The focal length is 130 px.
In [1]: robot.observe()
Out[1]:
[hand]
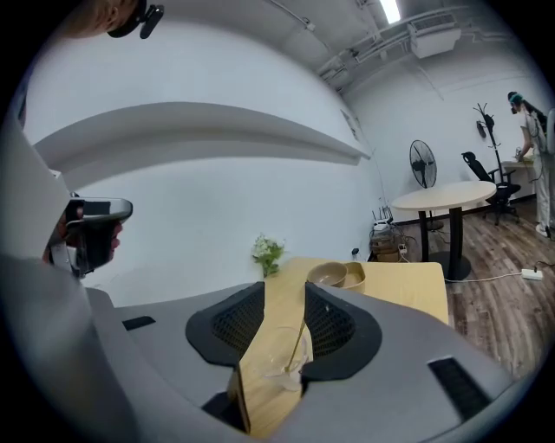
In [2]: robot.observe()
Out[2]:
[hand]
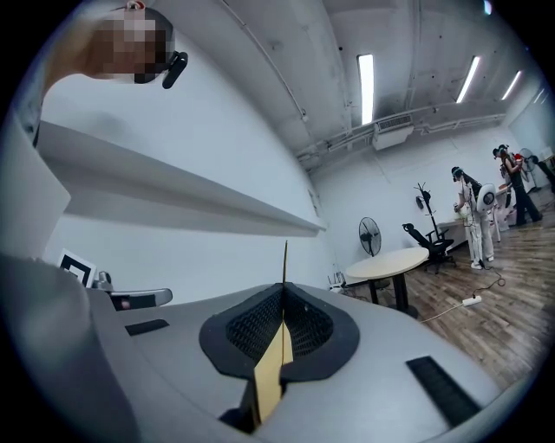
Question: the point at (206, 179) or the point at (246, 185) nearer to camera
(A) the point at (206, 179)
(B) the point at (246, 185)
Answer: (A)

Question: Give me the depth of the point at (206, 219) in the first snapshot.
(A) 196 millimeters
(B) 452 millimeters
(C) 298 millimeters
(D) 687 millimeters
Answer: (B)

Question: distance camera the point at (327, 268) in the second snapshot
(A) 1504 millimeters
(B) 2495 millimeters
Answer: (B)

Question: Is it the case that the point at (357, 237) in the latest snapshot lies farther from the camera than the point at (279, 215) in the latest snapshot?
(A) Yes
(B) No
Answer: (A)

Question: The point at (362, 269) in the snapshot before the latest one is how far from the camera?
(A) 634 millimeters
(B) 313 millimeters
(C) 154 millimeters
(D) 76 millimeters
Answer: (B)

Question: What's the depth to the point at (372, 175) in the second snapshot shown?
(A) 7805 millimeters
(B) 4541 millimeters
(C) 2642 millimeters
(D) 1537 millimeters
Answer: (C)

